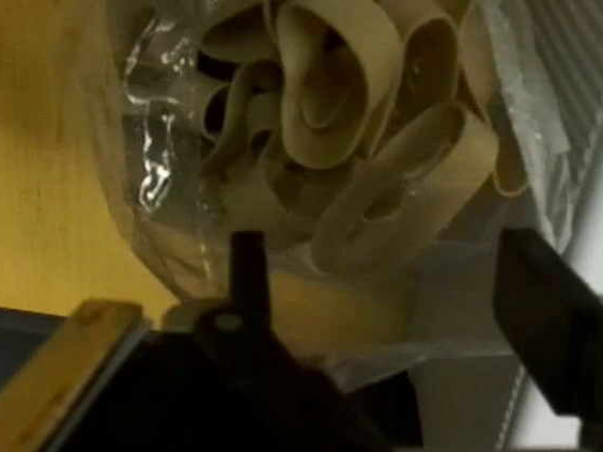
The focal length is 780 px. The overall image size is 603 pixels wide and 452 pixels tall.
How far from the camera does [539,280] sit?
0.14m

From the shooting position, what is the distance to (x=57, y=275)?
0.48 meters

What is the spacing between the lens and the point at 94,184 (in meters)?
0.43

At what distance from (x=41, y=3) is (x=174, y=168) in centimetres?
17.1

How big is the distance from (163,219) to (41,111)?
0.19m

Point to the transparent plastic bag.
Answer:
(537, 99)

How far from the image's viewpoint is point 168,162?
23.6cm

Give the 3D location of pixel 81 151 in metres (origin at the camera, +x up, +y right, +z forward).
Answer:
(0.040, -0.118, 0.414)

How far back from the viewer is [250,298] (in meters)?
0.13

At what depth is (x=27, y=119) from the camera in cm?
40.4

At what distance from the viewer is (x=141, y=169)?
0.24m

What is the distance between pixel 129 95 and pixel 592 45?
12.9 centimetres

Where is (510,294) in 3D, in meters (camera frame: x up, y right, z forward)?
(-0.013, 0.041, 0.157)

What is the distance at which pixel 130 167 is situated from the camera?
0.777 ft

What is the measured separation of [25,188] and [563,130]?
0.31 metres
